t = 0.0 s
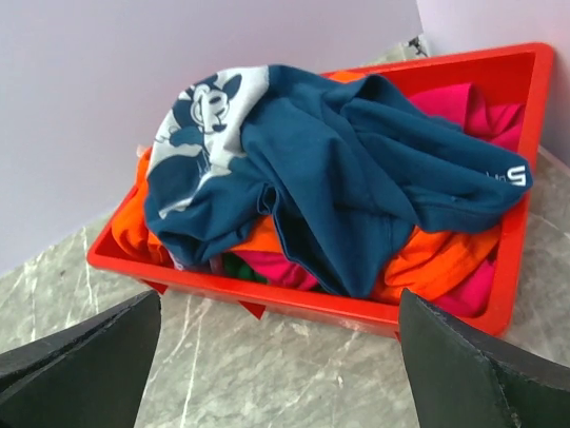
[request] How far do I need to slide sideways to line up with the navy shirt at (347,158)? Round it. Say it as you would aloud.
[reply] Four centimetres to the right
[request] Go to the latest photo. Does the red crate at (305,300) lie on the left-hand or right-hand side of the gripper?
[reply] Right
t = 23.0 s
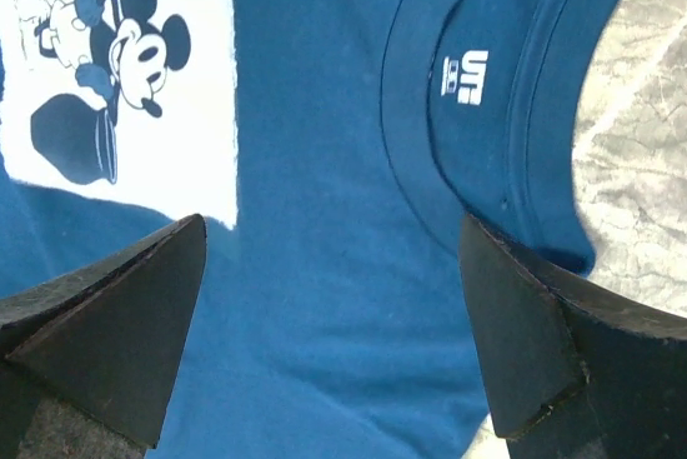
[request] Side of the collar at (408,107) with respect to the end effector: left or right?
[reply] Right
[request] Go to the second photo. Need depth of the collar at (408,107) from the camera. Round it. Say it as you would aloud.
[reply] Twenty-two centimetres
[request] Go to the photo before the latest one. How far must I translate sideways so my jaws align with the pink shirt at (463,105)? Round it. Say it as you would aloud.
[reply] Seventeen centimetres to the right
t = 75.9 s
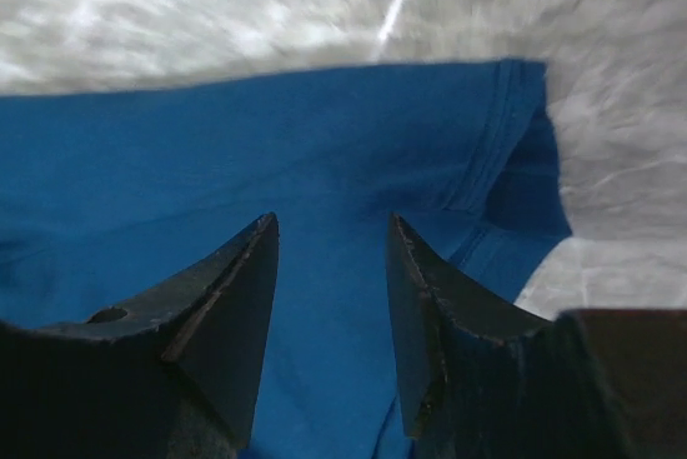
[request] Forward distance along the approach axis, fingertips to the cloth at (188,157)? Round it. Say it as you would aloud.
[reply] Five centimetres
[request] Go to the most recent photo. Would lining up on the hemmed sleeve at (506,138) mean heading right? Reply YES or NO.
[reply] YES
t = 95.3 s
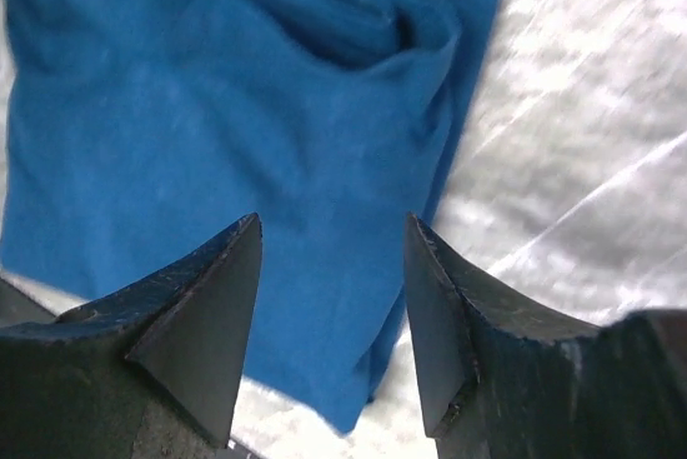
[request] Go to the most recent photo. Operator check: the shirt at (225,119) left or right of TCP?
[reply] Left
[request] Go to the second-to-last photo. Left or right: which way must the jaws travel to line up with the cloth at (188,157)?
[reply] Left
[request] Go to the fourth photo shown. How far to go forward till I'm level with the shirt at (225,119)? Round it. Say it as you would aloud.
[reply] Six centimetres
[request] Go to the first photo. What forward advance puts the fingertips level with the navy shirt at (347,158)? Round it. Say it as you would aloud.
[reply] Sixteen centimetres
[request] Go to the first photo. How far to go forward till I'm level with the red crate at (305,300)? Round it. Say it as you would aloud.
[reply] Nine centimetres
